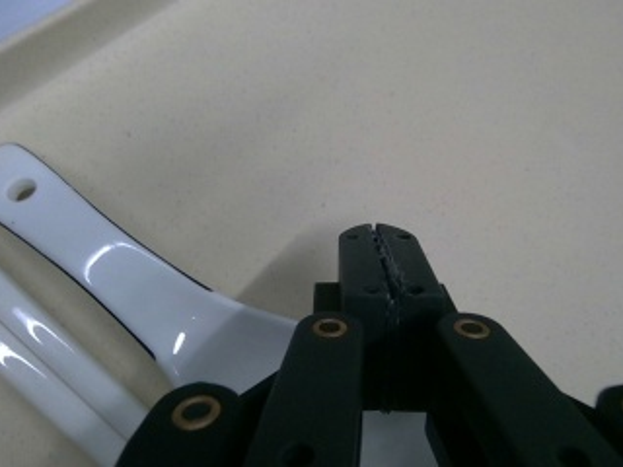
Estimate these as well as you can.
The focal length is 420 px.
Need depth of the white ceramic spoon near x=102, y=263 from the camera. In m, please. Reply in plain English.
The camera sees the white ceramic spoon near x=102, y=263 at a depth of 0.114 m.
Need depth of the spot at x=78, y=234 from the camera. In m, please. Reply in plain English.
The camera sees the spot at x=78, y=234 at a depth of 0.115 m.
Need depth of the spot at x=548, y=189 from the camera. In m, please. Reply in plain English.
The camera sees the spot at x=548, y=189 at a depth of 0.150 m.
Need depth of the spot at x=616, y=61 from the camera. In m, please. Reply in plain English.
The camera sees the spot at x=616, y=61 at a depth of 0.184 m.
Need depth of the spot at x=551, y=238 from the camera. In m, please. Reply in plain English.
The camera sees the spot at x=551, y=238 at a depth of 0.143 m.
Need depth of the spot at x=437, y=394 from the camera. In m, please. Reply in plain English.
The camera sees the spot at x=437, y=394 at a depth of 0.072 m.
